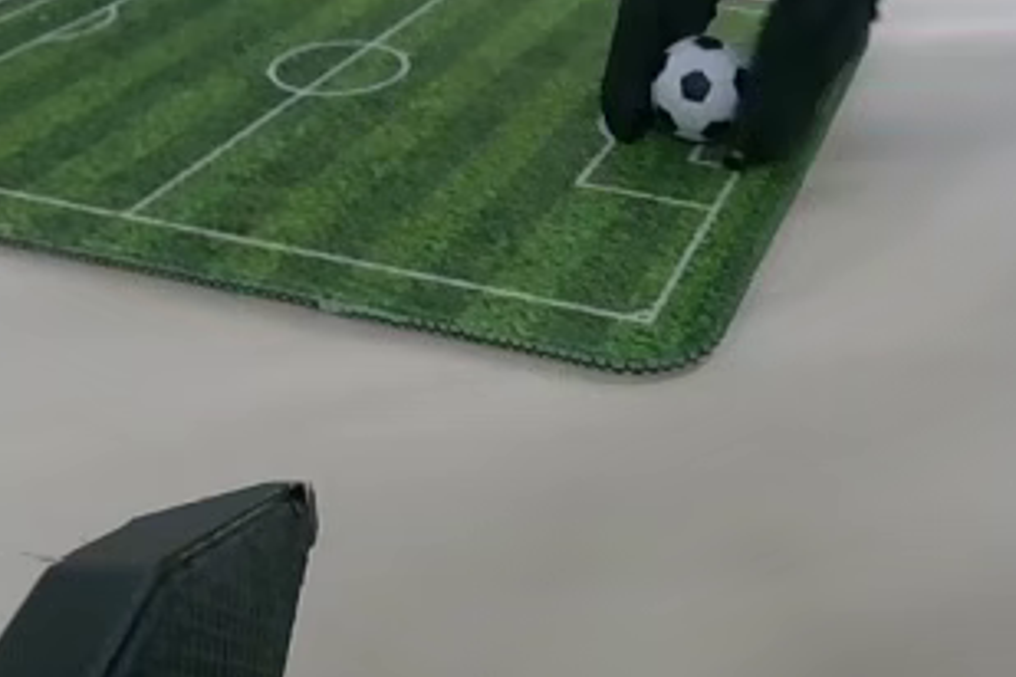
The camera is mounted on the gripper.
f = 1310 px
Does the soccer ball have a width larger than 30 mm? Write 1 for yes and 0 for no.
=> 0
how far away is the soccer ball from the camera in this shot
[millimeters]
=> Approximately 281 mm.
